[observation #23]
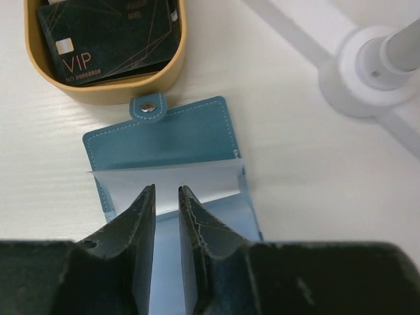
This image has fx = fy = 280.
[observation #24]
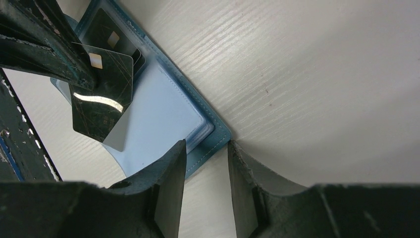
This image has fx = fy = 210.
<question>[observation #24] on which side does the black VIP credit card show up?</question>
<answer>left</answer>
